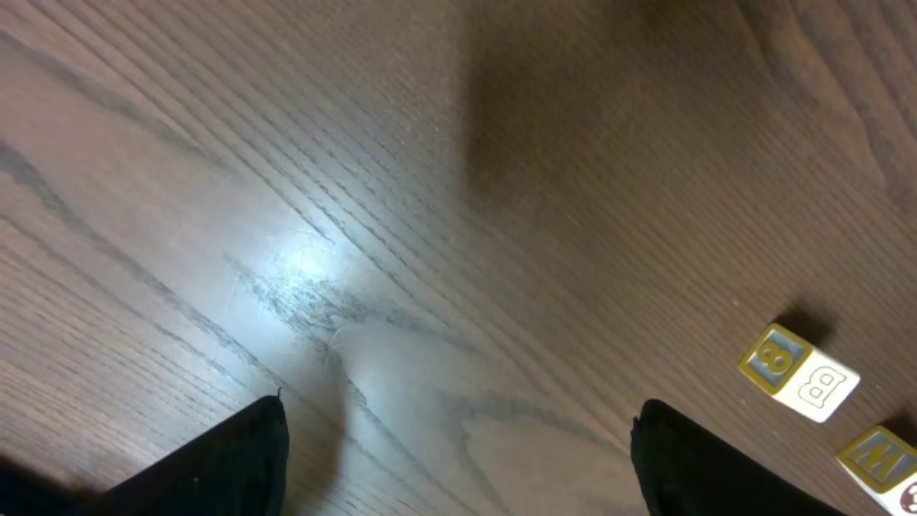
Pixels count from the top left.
**Question:** Right or left: which way to slide the gripper toward the cube @ (807, 380)?
**Answer:** Right.

**Question:** What distance is the cube @ (807, 380) from the camera at? Use mm.
**Answer:** 209 millimetres.

